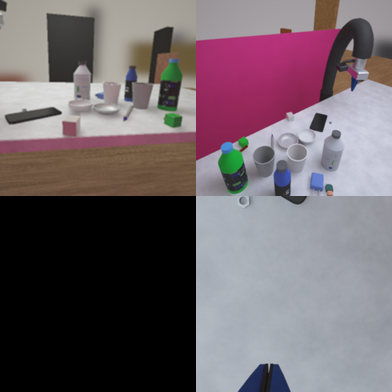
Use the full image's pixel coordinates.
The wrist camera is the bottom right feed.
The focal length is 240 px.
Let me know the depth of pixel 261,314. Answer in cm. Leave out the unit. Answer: 29
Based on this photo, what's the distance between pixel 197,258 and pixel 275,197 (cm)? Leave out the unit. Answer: 11
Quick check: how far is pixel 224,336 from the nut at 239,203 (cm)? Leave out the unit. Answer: 16
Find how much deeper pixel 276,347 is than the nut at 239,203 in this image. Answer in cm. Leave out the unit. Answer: 5
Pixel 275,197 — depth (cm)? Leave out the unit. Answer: 26
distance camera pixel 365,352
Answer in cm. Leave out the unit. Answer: 31
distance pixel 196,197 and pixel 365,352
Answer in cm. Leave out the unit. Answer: 27
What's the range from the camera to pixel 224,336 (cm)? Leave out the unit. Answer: 30
